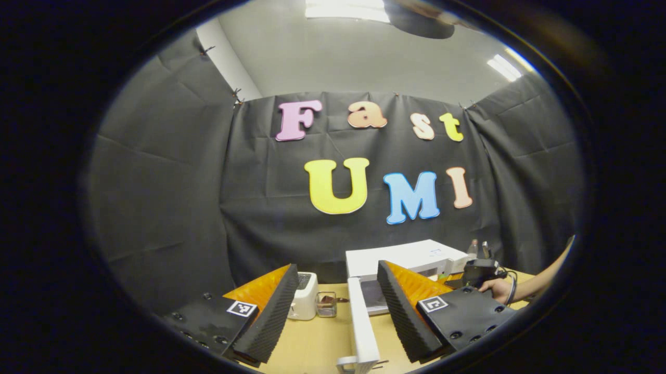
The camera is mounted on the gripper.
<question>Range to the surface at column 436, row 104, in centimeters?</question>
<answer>104.1 cm.</answer>
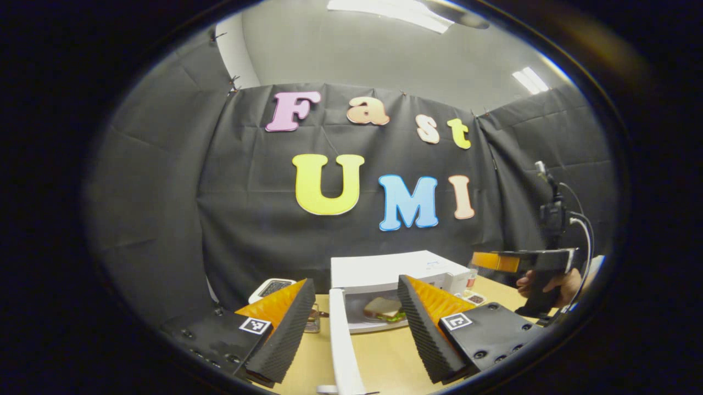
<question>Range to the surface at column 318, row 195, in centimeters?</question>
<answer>80.9 cm.</answer>
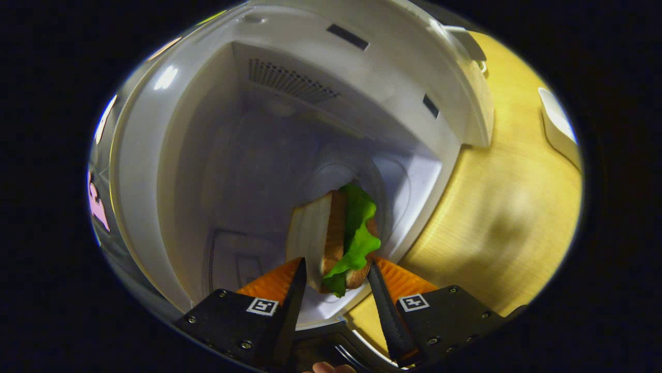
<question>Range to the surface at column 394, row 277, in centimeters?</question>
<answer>9.4 cm.</answer>
